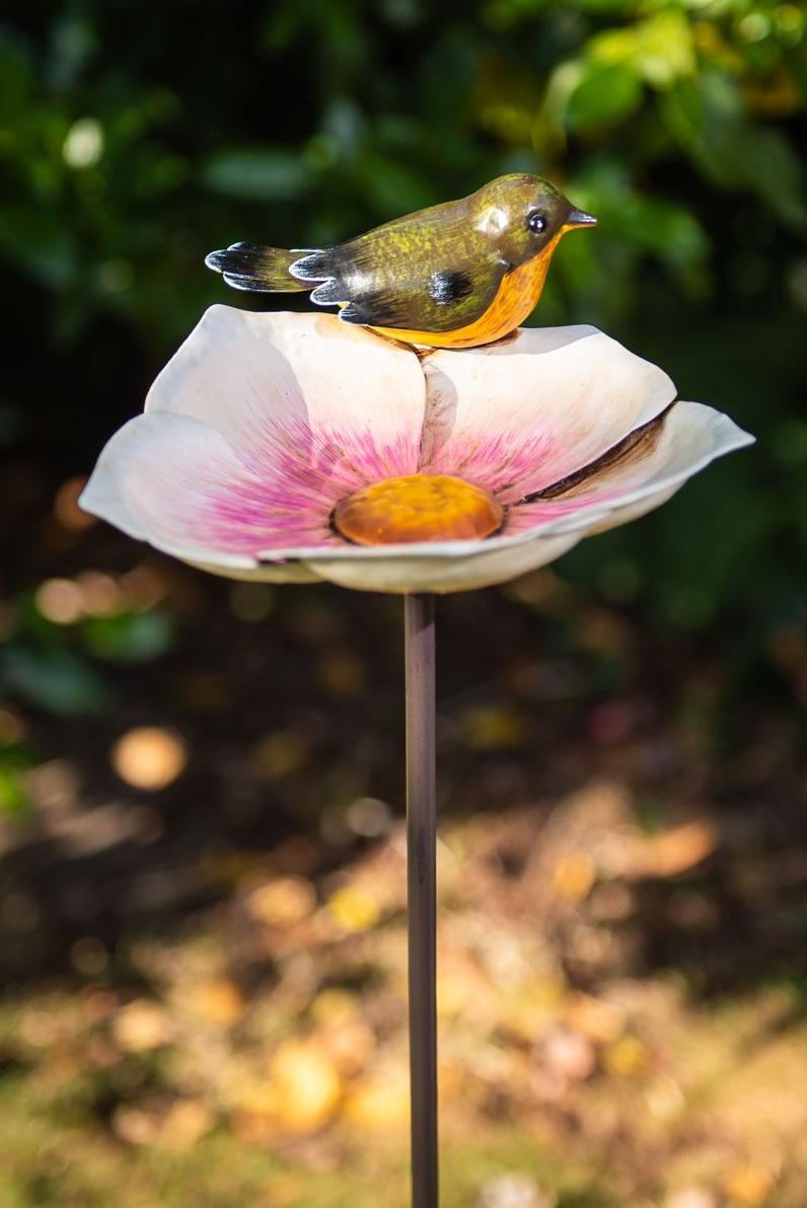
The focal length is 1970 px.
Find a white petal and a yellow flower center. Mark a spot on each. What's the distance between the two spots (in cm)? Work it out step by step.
White petal: pixel (443, 567), depth ≈ 56.8 cm
Yellow flower center: pixel (418, 511), depth ≈ 61.2 cm
Gap in the image plane ≈ 1.9 cm
Depth gap = 61.2 - 56.8 = 4.4 cm
Straight-line distance = √(gap in the image plane² + depth gap²) = √(1.9² + 4.4²) = 4.8 cm
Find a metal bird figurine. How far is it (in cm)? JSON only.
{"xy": [427, 268], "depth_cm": 63.4}
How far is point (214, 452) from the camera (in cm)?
64.2
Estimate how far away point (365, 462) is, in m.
0.67
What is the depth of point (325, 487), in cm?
65.4
